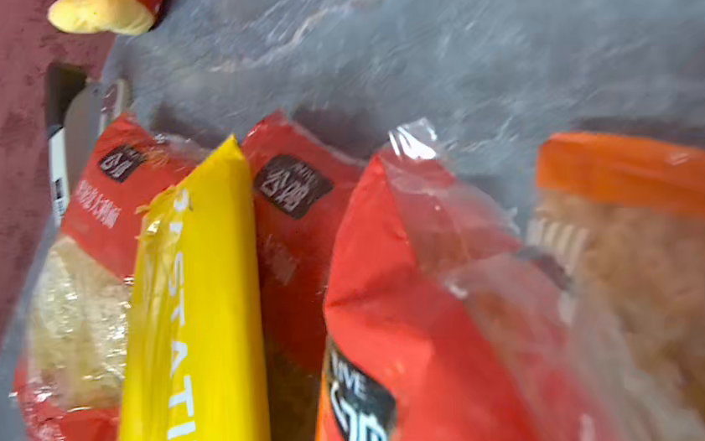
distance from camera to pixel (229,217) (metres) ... 0.243
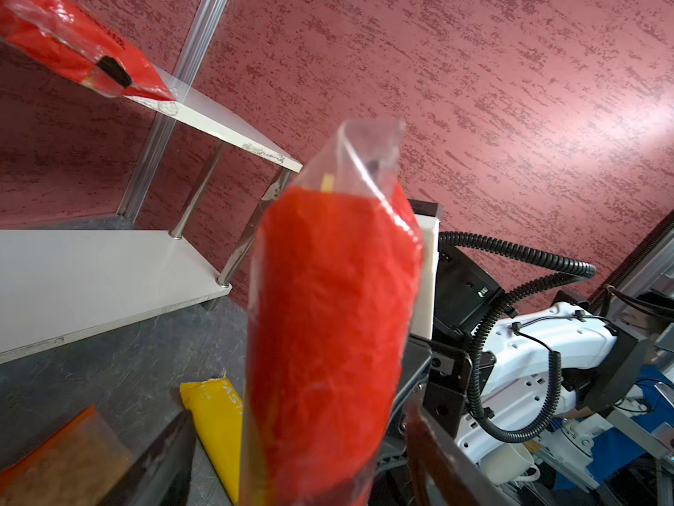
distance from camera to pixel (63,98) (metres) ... 0.452
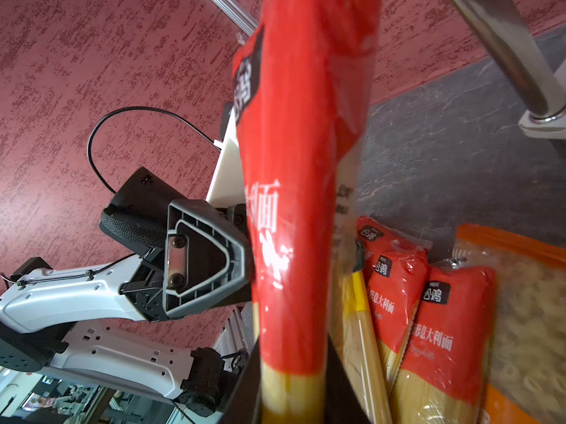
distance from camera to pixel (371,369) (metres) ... 0.250
